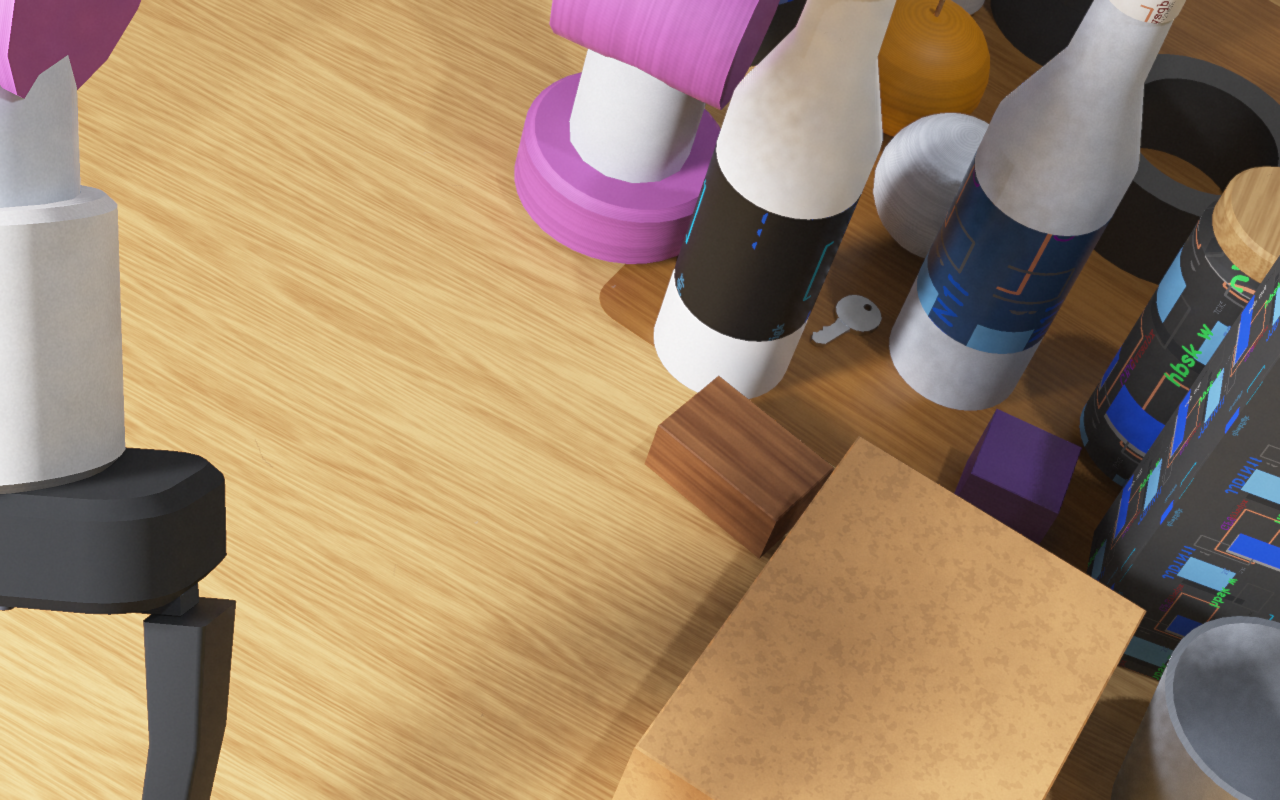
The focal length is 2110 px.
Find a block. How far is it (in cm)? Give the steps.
Pixel: (737, 465)
Edges: (699, 508), (772, 418)
Span in the image = sqrt((772 - 699)**2 + (508 - 418)**2) = 116 px
Actual span ~ 4.7 cm
Distance = focal length * actual span / span in the image = 2110 * 4.7 / 116 = 85.5 cm
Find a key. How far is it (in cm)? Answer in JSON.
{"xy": [849, 320], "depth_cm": 93.1}
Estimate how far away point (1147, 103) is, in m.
1.02
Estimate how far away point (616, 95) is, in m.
0.88
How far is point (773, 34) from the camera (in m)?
1.01
